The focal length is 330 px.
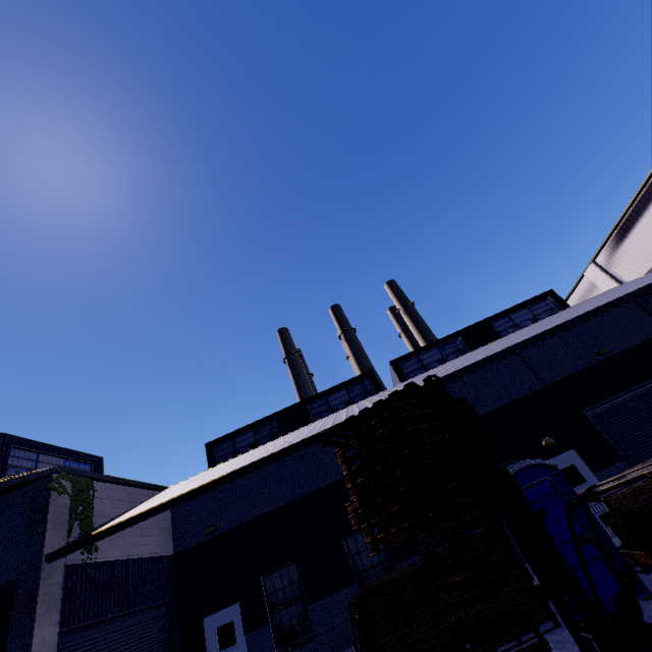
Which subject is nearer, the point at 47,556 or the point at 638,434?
the point at 47,556

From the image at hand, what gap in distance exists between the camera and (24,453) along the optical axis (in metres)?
12.9

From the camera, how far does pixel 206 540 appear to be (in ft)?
45.5

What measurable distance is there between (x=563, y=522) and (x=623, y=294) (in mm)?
6430

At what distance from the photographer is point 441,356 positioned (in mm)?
19281

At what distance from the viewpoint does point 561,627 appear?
6.93 meters

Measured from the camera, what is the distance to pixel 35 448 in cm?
1327

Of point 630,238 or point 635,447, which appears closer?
point 635,447

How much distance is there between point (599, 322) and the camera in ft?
49.8

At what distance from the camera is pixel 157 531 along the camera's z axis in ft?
44.3

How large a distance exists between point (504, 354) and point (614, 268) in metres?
12.7

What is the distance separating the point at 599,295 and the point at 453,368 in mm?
9399

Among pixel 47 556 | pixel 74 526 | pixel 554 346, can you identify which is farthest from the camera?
pixel 554 346

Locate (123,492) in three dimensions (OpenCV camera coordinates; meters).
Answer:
(-7.87, 6.48, 12.68)

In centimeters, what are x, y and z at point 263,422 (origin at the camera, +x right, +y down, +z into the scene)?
(-371, 570, 1931)

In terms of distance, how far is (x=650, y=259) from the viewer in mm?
14727

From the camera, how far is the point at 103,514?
11.4 meters

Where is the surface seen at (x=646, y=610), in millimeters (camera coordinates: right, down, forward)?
(5985, 5319, 6090)

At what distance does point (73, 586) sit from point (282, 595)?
6956mm

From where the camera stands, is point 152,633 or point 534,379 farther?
point 534,379

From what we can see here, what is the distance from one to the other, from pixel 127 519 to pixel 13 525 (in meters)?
3.99

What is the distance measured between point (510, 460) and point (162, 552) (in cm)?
1459

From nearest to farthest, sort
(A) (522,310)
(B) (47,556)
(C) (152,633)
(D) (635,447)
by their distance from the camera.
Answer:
(B) (47,556), (C) (152,633), (D) (635,447), (A) (522,310)
